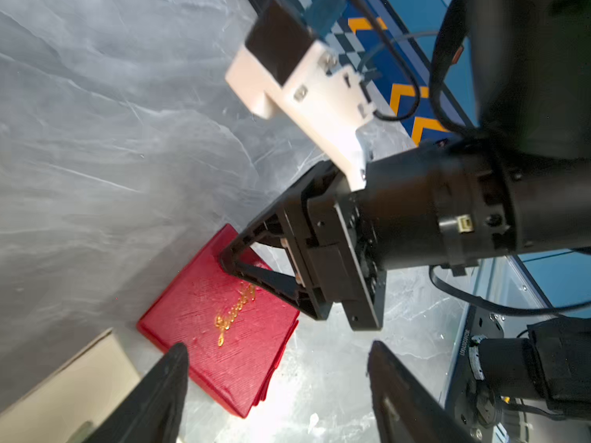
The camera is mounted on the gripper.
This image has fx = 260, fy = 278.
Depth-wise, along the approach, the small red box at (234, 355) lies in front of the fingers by 2.0 in.
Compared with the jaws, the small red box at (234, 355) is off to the left.
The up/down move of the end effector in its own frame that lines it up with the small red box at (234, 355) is 2.8 in down.
